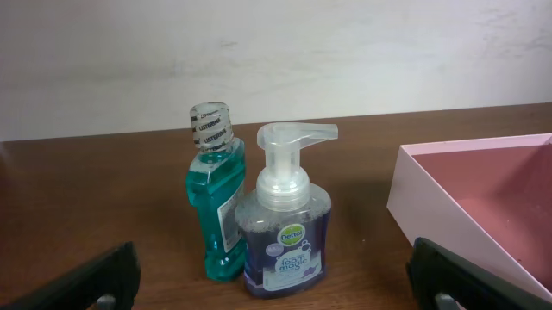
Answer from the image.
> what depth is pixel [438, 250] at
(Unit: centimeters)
Estimated at 8.2 cm.
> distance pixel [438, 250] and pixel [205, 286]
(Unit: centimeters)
Approximately 25.1 cm.
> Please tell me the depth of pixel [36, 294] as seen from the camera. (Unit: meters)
Close to 0.061 m.
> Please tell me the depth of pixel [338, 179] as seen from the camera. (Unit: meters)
Roughly 0.429 m.
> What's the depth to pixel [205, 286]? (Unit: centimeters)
27.8 cm, roughly.
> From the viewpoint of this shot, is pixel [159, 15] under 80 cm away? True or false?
True
